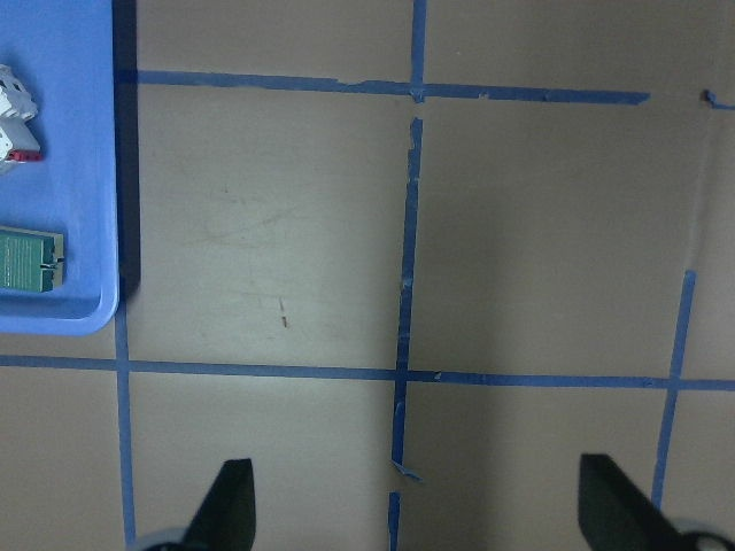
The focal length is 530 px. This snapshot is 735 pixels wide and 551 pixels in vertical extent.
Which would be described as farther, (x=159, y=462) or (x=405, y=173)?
(x=159, y=462)

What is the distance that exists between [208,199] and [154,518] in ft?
0.974

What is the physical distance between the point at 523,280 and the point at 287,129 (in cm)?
23.1

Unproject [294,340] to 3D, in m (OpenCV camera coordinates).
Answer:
(-0.065, 0.054, 0.458)

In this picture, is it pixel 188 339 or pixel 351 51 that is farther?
pixel 188 339

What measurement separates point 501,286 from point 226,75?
281 millimetres

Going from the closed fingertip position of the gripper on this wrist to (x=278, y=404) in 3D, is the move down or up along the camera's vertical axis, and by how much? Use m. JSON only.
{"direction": "down", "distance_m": 0.054}

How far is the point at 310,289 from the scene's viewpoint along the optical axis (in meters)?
0.450

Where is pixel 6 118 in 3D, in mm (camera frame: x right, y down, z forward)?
(-270, -118, 392)

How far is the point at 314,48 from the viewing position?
415 millimetres

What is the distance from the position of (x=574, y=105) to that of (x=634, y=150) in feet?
0.205

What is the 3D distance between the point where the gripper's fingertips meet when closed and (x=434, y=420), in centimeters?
32.4

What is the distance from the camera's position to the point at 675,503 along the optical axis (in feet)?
1.615

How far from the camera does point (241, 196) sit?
0.435 metres

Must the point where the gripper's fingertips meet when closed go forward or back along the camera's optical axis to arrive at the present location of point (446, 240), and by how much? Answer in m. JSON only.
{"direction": "forward", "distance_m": 0.284}

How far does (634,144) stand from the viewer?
43.2 centimetres

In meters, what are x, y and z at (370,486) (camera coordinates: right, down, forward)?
(0.000, 0.190, 0.484)

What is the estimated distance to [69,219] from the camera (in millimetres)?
433

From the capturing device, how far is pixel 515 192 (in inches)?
17.21

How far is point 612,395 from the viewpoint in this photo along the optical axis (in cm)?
47.1

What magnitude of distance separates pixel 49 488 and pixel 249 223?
30.6 cm

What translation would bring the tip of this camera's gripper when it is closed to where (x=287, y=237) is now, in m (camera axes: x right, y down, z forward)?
(-0.081, -0.091, 0.281)

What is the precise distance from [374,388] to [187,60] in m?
0.309

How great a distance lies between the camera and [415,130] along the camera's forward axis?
427 millimetres

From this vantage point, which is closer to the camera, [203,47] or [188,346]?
[203,47]
